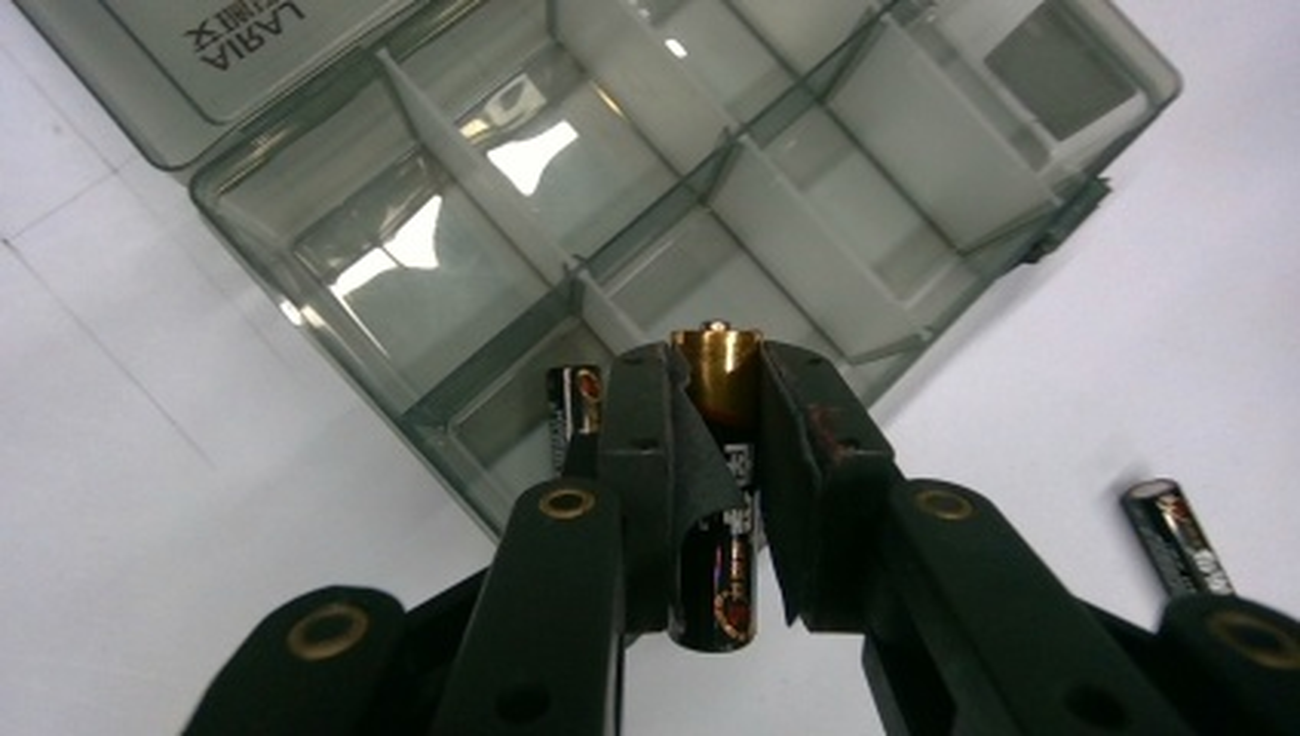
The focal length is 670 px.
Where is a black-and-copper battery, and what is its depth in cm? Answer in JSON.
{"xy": [1185, 559], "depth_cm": 18.3}
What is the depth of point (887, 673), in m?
0.07
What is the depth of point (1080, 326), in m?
0.20
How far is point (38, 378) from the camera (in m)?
0.16
